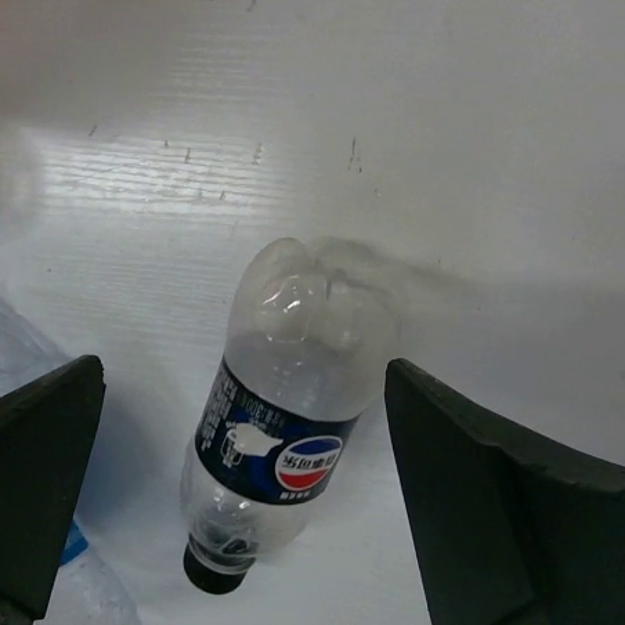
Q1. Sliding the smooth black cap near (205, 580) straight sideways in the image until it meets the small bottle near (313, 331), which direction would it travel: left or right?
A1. Right.

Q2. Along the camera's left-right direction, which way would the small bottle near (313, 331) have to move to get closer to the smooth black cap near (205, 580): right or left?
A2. Left.

